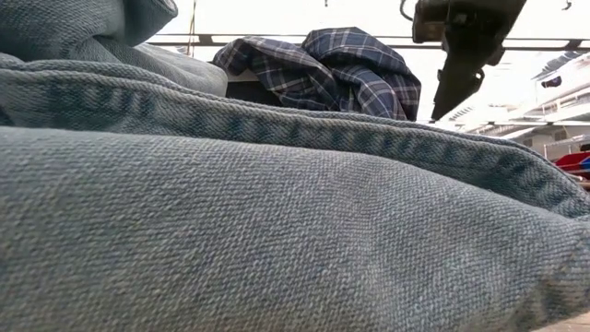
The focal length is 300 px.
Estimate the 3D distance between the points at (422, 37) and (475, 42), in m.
0.101
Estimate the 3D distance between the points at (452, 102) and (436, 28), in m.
0.097
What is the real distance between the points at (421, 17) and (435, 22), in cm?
1.8
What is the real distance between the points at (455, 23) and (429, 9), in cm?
3.5
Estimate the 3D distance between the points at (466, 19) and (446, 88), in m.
0.092
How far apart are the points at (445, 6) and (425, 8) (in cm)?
2.2
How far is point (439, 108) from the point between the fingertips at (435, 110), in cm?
3.3
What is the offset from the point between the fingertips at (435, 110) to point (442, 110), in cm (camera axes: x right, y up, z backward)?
2.1, 0.5, -2.5
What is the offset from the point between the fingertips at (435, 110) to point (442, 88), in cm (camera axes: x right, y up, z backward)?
-0.8, 1.9, 3.5
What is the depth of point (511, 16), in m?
0.276
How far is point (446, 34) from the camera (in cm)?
32.9
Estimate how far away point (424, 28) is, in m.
0.387
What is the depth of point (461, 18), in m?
0.353
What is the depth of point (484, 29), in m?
0.308
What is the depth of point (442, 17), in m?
0.366
